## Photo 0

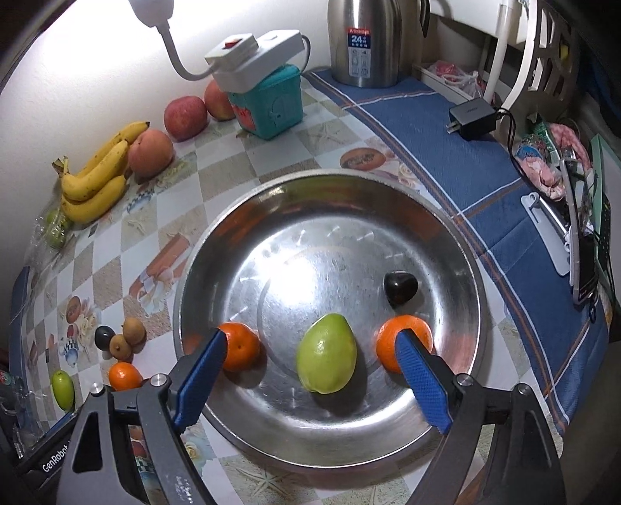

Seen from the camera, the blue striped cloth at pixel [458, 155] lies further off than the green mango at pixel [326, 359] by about 10.0 cm.
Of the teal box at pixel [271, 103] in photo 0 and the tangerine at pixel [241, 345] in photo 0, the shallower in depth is the tangerine.
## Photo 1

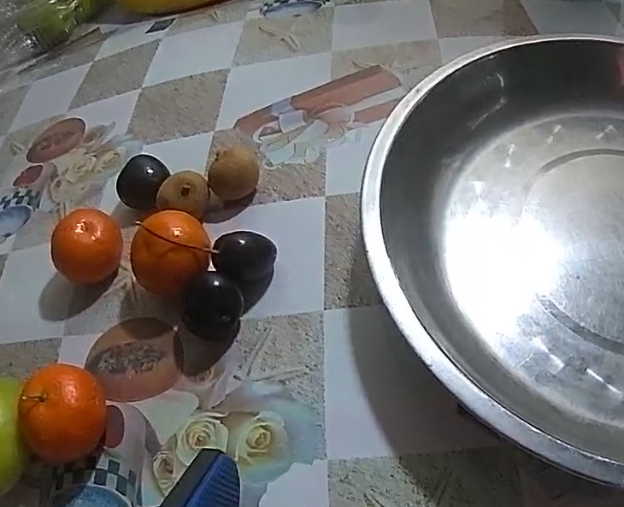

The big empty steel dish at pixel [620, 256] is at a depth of 19.7 cm.
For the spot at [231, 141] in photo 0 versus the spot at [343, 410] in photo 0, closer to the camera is the spot at [343, 410] in photo 0.
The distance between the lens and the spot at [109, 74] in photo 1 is 36.9 cm.
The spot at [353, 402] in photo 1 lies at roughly 18.8 cm from the camera.
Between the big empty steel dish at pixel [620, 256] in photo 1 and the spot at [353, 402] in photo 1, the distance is 12.9 cm.
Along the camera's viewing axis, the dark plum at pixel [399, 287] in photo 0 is 16.3 cm out.
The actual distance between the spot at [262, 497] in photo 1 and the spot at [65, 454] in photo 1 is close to 8.3 cm.
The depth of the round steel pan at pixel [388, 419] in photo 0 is 14.1 cm.
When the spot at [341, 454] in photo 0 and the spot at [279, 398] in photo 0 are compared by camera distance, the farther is the spot at [279, 398] in photo 0.
